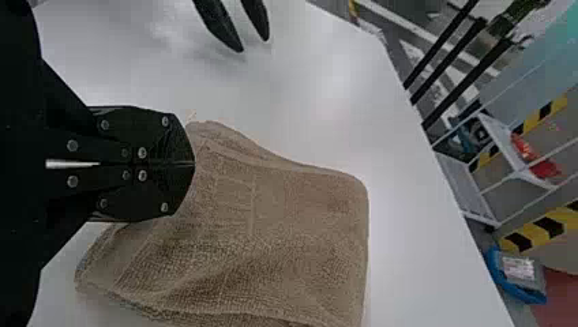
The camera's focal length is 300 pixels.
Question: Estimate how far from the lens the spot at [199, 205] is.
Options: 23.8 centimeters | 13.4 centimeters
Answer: 23.8 centimeters

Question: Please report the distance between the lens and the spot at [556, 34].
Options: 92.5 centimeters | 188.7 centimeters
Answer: 188.7 centimeters

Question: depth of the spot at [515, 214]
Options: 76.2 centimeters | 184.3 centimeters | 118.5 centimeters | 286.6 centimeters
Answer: 184.3 centimeters

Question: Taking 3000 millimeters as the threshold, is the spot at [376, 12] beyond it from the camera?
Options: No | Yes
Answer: Yes

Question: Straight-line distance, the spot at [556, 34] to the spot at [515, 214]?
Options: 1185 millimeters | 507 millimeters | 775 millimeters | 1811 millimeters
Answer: 1185 millimeters

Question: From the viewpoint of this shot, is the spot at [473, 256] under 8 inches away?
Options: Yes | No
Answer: No

